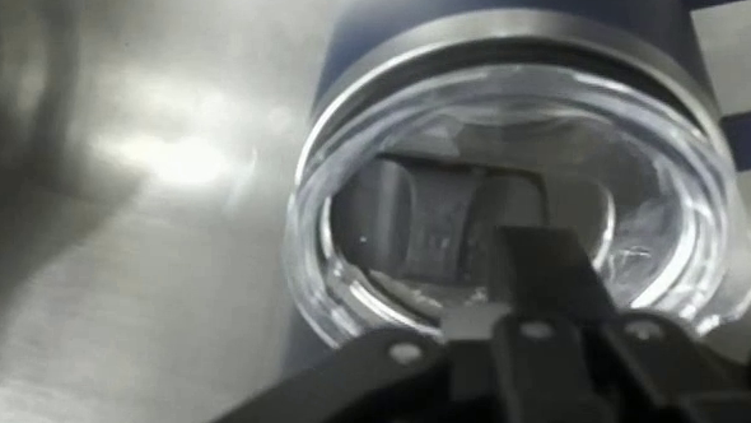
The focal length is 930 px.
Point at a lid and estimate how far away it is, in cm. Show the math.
Pixel: (512, 144)
Edge pixels: (289, 208), (736, 191)
Apparent size = √((736 - 289)² + (208 - 191)²) = 447 px
True size ≈ 8.5 cm
Depth = focal length · true size / apparent size = 930 · 8.5 / 447 = 17.7 cm
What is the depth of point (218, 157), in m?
0.31
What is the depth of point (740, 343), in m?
0.34
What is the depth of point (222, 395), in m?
0.26
